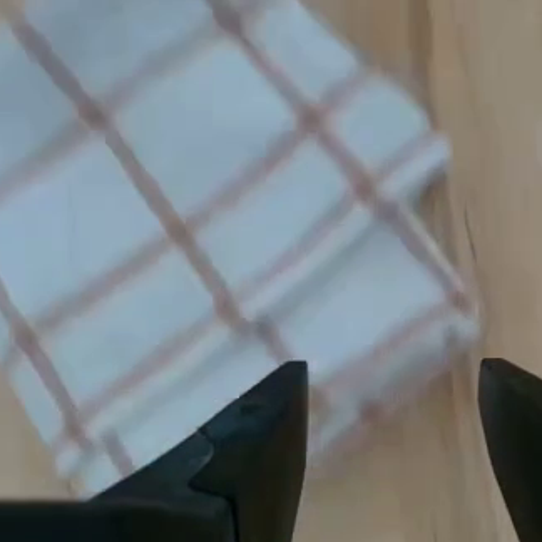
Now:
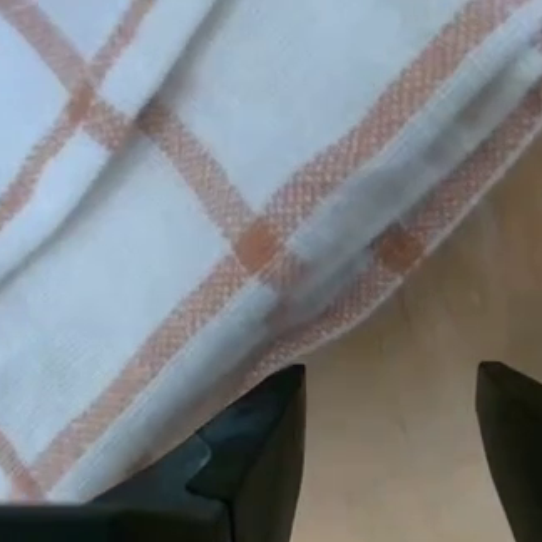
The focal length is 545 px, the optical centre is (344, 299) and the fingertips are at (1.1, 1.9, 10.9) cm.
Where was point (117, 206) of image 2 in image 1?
[225, 370]
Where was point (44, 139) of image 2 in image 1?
[198, 321]
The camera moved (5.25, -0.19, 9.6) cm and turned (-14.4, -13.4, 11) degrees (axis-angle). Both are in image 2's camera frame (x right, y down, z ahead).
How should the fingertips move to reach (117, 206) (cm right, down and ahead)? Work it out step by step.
Same point in image 1: (225, 370)
Lens distortion: small
With the camera's turn undone = (225, 370) rotated by (14.4, 13.4, -11) degrees = (357, 241)
Parallax in x = 357 - 117 = 240 px
Pixels from centre = 357 - 344 = 13 px
Depth = (focal length · move right - pixels from centre · move ahead) / parallax = (545 · 5.25 - 13 · 9.6) / 240 = (2861.25 - 124.8) / 240 = 2736.45 / 240 = 11.4 cm
Right of the camera = (x - centre x) · depth / focal length = (117 - 344) · 11.4 / 545 = -4.7 cm
Down from the camera = (y - centre y) · depth / focal length = (206 - 299) · 11.4 / 545 = -1.9 cm
Offset = (right, down, depth) - fingertips = (-4.7, -1.9, 11.4) - (1.1, 1.9, 10.9) = (-5.8, -3.8, 0.5) cm
Between the fingers? no
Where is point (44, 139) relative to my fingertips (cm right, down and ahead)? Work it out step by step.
Same point in image 1: (198, 321)
Lens distortion: small
With the camera's turn undone = (198, 321) rotated by (14.4, 13.4, -11) degrees = (321, 199)
Parallax in x = 321 - 44 = 277 px
Pixels from centre = 321 - 344 = -23 px
Depth = (focal length · move right - pixels from centre · move ahead) / parallax = (545 · 5.25 - (-23) · 9.6) / 277 = (2861.25 - (-220.8)) / 277 = 3082.05 / 277 = 11.1 cm
Right of the camera = (x - centre x) · depth / focal length = (44 - 344) · 11.1 / 545 = -6.1 cm
Down from the camera = (y - centre y) · depth / focal length = (139 - 299) · 11.1 / 545 = -3.3 cm
Offset = (right, down, depth) - fingertips = (-6.1, -3.3, 11.1) - (1.1, 1.9, 10.9) = (-7.2, -5.2, 0.2) cm
Between the fingers? no
